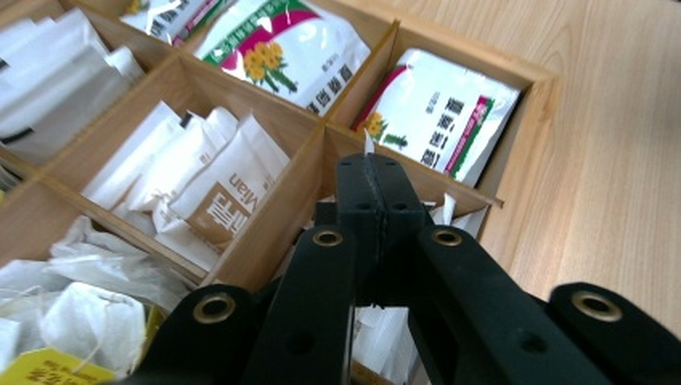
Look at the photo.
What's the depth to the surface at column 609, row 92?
Roughly 0.264 m.
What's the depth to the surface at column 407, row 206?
Roughly 0.084 m.
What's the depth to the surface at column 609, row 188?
Roughly 0.222 m.
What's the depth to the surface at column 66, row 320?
Roughly 0.103 m.
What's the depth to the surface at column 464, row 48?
Roughly 0.160 m.
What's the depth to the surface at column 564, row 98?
Roughly 0.256 m.
